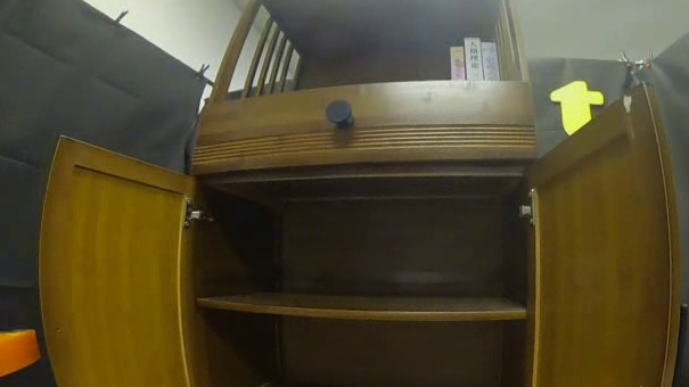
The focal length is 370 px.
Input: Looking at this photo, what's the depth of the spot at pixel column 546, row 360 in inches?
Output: 13.9 inches.
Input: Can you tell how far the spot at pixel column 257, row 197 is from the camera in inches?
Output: 27.3 inches.
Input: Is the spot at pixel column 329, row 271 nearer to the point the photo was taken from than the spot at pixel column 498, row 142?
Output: Nope.
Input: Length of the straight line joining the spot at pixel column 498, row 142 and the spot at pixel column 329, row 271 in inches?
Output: 20.7 inches.
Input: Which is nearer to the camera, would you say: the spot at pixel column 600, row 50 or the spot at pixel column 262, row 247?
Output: The spot at pixel column 262, row 247.
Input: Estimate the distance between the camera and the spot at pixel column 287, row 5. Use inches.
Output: 30.1 inches.
